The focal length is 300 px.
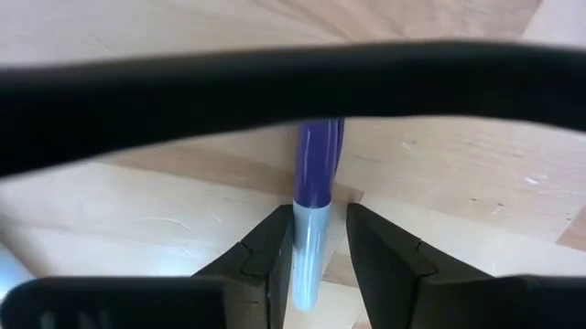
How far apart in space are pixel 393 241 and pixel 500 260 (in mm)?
71

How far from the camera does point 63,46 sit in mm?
71

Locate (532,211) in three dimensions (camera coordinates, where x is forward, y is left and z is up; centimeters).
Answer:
(10.5, -8.5, -1.6)

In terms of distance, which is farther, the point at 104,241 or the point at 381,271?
the point at 104,241

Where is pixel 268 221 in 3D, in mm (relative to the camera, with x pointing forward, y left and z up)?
(89, 8, -16)

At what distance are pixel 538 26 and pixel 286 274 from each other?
0.321 ft

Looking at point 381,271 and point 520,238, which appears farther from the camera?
point 520,238

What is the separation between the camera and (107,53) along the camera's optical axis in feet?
0.240

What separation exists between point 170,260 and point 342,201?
0.065 meters

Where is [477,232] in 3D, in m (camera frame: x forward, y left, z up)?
(0.107, -0.067, -0.024)

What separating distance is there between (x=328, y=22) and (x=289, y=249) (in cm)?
6.6

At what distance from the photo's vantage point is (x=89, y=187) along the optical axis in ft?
0.301

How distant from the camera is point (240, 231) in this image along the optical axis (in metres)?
0.105

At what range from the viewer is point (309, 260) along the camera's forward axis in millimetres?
105

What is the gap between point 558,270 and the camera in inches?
4.70

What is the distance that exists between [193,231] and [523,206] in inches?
4.56

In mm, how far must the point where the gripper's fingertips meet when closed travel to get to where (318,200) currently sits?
19

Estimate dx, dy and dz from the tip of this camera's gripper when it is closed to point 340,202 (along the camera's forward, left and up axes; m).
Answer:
(-0.009, -0.005, 0.007)

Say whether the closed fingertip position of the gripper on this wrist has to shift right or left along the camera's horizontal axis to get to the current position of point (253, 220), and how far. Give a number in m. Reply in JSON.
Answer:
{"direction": "left", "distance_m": 0.025}

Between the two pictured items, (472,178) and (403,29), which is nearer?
(403,29)

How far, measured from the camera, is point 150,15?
6.9cm

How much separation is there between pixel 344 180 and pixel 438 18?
52 millimetres

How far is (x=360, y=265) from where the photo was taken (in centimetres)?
9.3

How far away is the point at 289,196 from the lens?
10.2 cm
